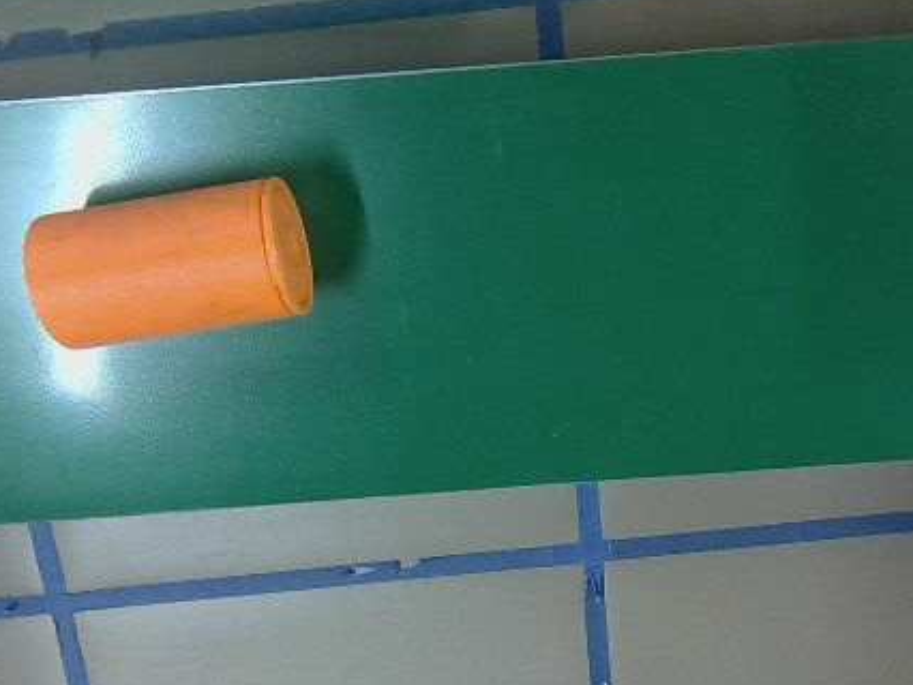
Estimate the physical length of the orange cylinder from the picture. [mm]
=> 89 millimetres
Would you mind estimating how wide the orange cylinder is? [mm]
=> 45 millimetres
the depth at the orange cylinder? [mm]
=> 319 millimetres
